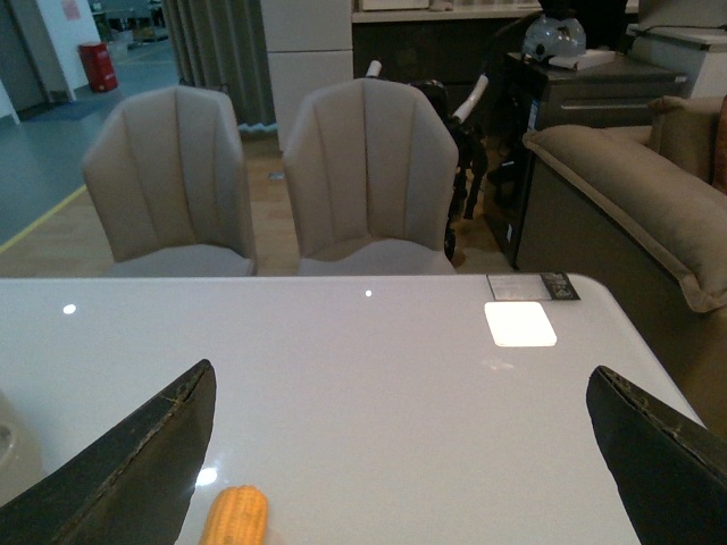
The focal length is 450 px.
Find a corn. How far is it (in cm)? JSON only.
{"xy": [239, 513], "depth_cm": 37.5}
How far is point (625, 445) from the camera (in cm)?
8.6
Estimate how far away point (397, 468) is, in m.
0.482
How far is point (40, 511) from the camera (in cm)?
6.0
